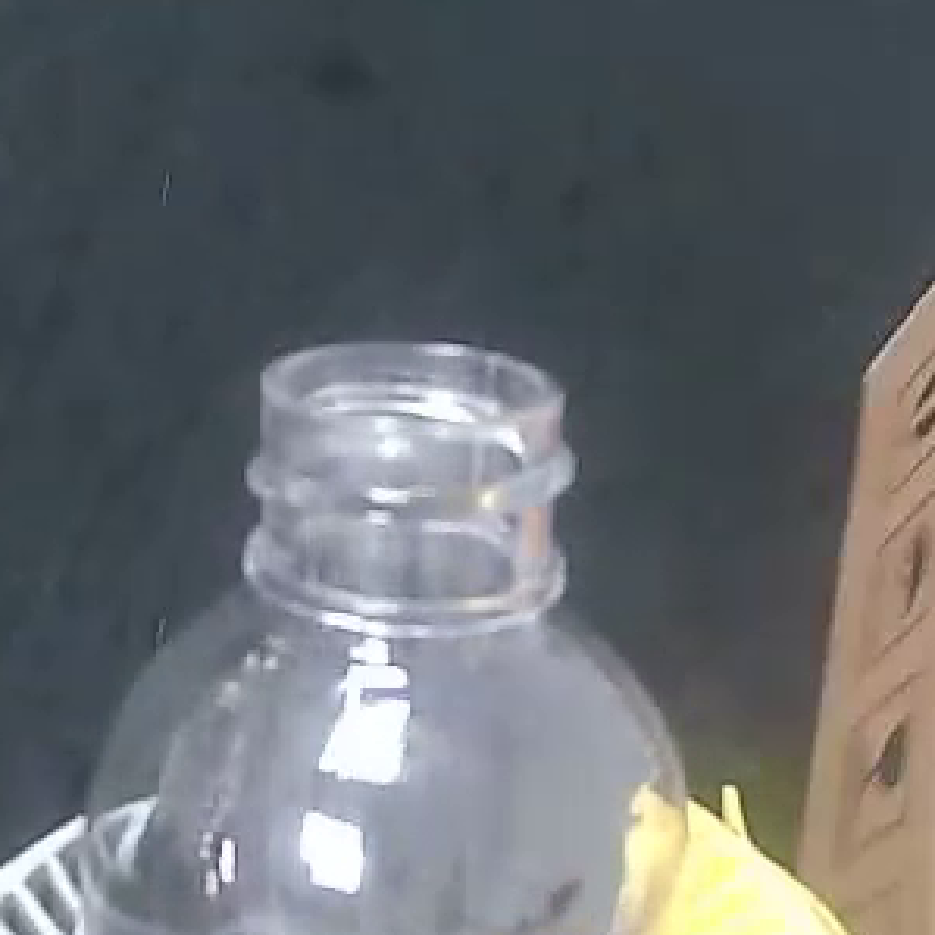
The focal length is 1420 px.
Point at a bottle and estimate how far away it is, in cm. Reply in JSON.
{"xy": [379, 858], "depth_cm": 9.2}
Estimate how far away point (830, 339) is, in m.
0.294
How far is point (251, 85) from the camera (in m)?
0.306
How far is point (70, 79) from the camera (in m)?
0.299
